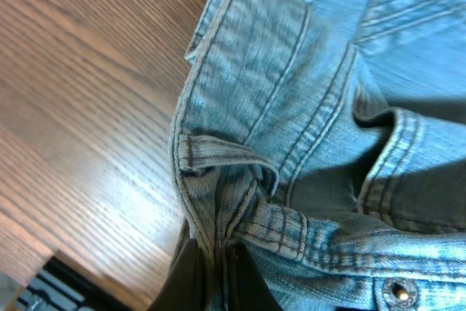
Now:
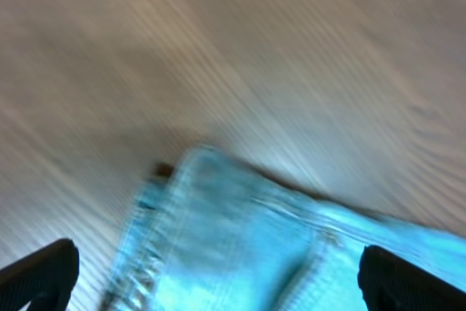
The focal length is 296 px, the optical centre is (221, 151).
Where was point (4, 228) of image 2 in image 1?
[38, 95]
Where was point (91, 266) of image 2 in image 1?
[127, 124]
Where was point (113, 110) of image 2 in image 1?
out of view
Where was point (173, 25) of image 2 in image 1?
out of view
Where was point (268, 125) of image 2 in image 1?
out of view
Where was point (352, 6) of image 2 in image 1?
out of view
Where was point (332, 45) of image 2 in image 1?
out of view
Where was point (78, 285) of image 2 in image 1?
[120, 145]
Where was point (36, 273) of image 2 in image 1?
on the gripper
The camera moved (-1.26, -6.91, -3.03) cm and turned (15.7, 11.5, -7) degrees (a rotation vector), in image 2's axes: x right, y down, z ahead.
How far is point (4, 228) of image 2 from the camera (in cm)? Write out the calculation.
In image 1: (38, 95)
Lens distortion: small
With the camera's turn undone = (38, 95) rotated by (-15.7, -11.5, 7) degrees = (-46, 146)
Shift in y = 146 - 228 = -82 px
Pixels from centre = 146 - 151 = -5 px
Depth = (focal length · move down - pixels from centre · move ahead) / shift = (296 · (-6.91) - (-5) · (-3.03)) / (-82) = (-2045.36 - 15.15) / (-82) = -2060.51 / (-82) = 25.1 cm
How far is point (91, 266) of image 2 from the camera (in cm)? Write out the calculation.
In image 1: (127, 124)
Lens distortion: small
With the camera's turn undone = (127, 124) rotated by (-15.7, -11.5, 7) degrees = (54, 191)
Shift in y = 191 - 266 = -75 px
Pixels from centre = 191 - 151 = 40 px
Depth = (focal length · move down - pixels from centre · move ahead) / shift = (296 · (-6.91) - 40 · (-3.03)) / (-75) = (-2045.36 - (-121.2)) / (-75) = -1924.16 / (-75) = 25.7 cm
